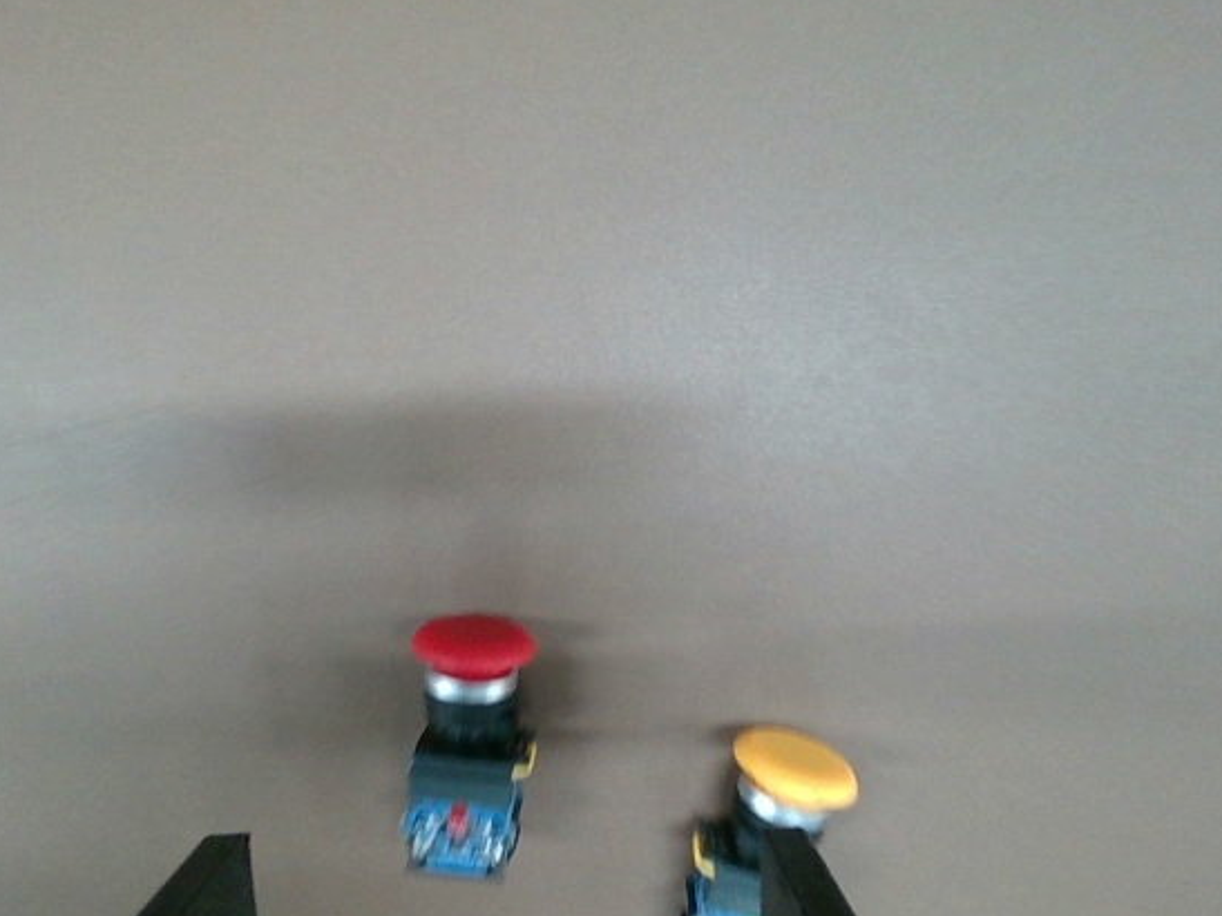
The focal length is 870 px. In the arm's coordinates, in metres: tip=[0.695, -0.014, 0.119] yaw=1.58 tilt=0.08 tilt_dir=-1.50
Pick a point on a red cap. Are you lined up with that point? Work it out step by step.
Red cap: at (476, 649)
Going straight down, the gripper lands at: (557, 667)
Gap right in the image ~ -0.022 m
Gap up in the image ~ 0.012 m
Image right, in the arm's axes = (cos(yaw), sin(yaw)) = (cos(1.58), sin(1.58)) = (-0.009, 1.000)
Image up, in the arm's axes = (-sin(yaw), cos(yaw)) = (-1.000, -0.009)
Move = gap right * image right + gap up * image up = -0.022 * (-0.009, 1.000) + 0.012 * (-1.000, -0.009) = (-0.012, -0.022) m
Goal = tip + move = (0.695, -0.014) + (-0.012, -0.022) = (0.683, -0.036) m
Distance to move = sqrt((-0.012)**2 + (-0.022)**2) = 0.025 m
Lined up (within 0.02 m)? 0.025 >= 0.02, so no
